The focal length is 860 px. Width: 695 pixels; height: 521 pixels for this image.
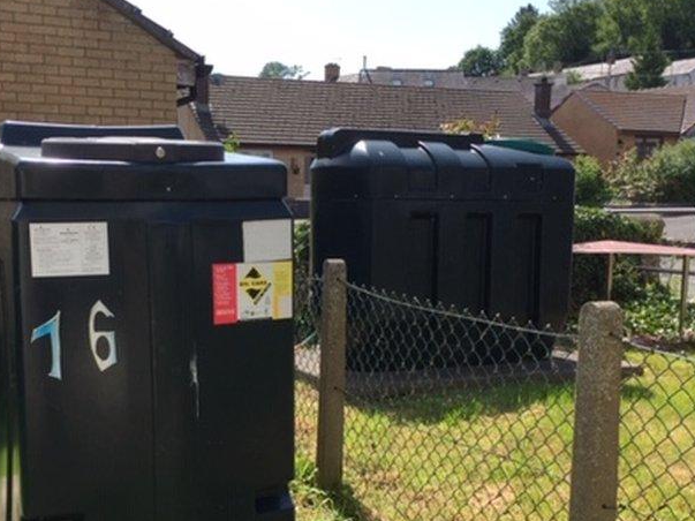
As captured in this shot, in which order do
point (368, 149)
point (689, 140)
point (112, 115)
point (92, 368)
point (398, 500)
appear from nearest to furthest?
point (92, 368), point (398, 500), point (368, 149), point (112, 115), point (689, 140)

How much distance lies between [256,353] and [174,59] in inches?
243

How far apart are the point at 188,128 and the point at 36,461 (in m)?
27.4

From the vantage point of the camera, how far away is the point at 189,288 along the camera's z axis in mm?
2314

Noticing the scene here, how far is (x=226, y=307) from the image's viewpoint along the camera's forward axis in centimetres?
237

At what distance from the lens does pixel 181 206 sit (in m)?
2.30

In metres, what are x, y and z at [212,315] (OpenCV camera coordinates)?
(-0.37, 0.15, 2.35)

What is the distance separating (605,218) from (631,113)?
129 ft

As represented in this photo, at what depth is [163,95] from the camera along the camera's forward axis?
8043 millimetres

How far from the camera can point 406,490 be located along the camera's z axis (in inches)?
163

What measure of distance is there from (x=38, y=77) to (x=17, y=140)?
5.36 m

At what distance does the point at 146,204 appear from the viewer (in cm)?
226

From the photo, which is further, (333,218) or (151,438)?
(333,218)

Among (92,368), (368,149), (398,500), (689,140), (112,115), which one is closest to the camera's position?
(92,368)

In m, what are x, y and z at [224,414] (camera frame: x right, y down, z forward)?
(-0.35, 0.43, 2.41)

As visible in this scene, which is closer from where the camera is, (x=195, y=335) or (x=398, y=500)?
(x=195, y=335)

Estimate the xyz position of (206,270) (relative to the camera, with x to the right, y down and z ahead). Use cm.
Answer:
(-38, 3, 234)

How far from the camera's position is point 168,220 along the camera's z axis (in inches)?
89.7

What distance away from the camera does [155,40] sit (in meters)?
7.95

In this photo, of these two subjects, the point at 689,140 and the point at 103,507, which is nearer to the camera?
the point at 103,507

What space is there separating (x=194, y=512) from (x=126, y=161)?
1.00 metres

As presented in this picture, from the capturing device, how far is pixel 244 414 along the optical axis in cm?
245

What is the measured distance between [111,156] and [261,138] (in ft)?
103
